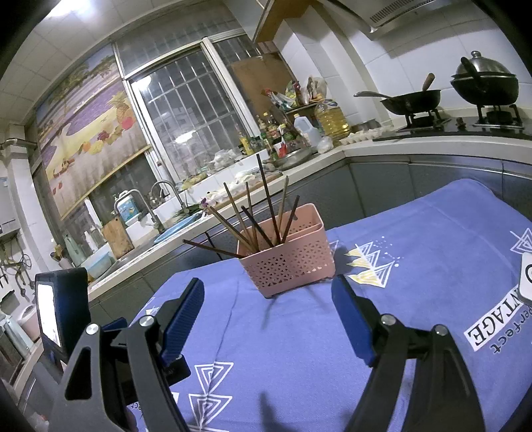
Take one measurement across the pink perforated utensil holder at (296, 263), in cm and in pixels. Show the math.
Physical size ≈ 15.4 cm
Opposite edges: (242, 265), (326, 238)
Size in pixels = √((326 - 242)² + (265 - 238)²) = 88 px
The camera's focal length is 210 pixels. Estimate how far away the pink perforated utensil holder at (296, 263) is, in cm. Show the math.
Distance = focal length × physical size / size in pixels = 210 × 15.4 / 88 = 36.8 cm
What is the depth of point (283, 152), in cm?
123.1
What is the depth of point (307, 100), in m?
1.15
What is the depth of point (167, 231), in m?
1.10
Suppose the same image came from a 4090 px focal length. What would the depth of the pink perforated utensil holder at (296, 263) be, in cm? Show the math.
Distance = focal length × physical size / size in pixels = 4090 × 15.4 / 88 = 715.8 cm
